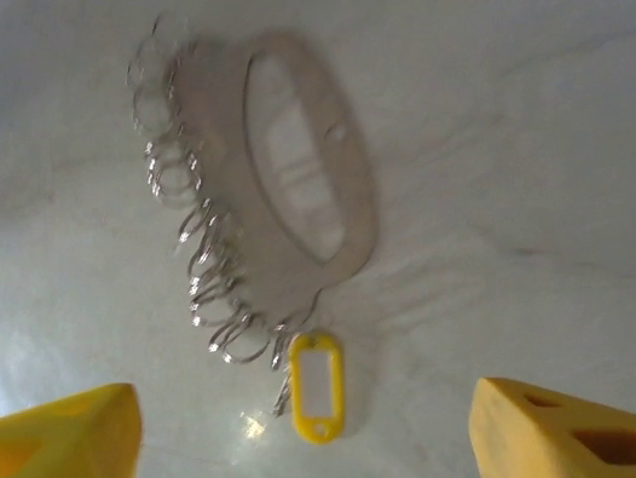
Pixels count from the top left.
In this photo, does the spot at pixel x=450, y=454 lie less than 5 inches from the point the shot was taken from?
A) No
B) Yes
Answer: A
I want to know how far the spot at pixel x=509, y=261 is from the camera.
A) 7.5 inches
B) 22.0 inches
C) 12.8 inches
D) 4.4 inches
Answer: A
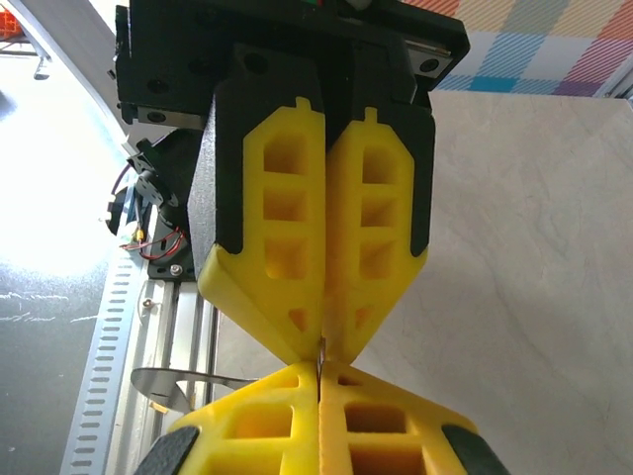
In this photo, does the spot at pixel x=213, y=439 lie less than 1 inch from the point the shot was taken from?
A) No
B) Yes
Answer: A
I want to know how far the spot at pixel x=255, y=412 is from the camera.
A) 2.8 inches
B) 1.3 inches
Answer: A
